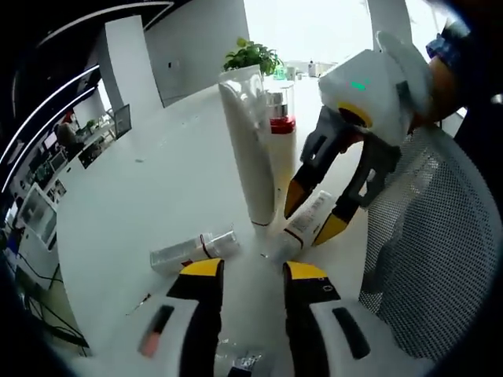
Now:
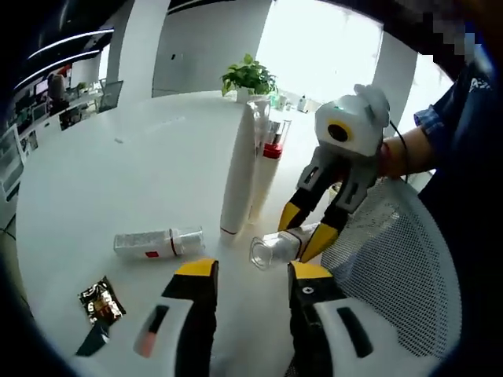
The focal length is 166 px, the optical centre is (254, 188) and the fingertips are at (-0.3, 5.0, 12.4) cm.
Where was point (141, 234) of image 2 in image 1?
[173, 247]
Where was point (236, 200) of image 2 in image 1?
[256, 190]
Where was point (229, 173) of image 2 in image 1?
[237, 165]
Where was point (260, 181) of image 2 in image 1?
[279, 162]
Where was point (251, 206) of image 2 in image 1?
[279, 190]
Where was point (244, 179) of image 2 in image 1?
[255, 166]
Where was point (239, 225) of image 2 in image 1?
[270, 214]
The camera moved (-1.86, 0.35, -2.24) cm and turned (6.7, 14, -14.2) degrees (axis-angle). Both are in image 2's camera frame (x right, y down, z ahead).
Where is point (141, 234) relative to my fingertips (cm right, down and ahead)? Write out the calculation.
Same point in image 1: (173, 247)
Lens distortion: too large to triangulate
Depth ≈ 16.2 cm
Right of the camera ≈ -13.8 cm
Down from the camera ≈ 5.6 cm
Offset = (right, down, depth) - fingertips = (-13.8, 5.6, 16.2) - (-0.3, 5.0, 12.4) = (-13.5, 0.6, 3.8) cm
Would closing now pinch that exact spot? no
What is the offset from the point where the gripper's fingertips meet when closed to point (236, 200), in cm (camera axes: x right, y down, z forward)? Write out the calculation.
Same point in image 1: (256, 190)
Lens distortion: small
With the camera's turn undone = (256, 190) rotated by (-6.7, -14, 14.2) degrees = (212, 205)
Shift in x = 212 - 236 = -24 px
Pixels from centre = 212 - 254 = -42 px
Depth = (focal length · move right - pixels from centre · move ahead) / shift = (166 · (-1.86) - (-42) · (-2.24)) / (-24) = (-308.76 - 94.08) / (-24) = -402.84 / (-24) = 16.8 cm
Right of the camera = (x - centre x) · depth / focal length = (236 - 254) · 16.8 / 166 = -1.8 cm
Down from the camera = (y - centre y) · depth / focal length = (200 - 188) · 16.8 / 166 = 1.2 cm
Offset = (right, down, depth) - fingertips = (-1.8, 1.2, 16.8) - (-0.3, 5.0, 12.4) = (-1.5, -3.8, 4.4) cm
Would closing now pinch that exact spot? no
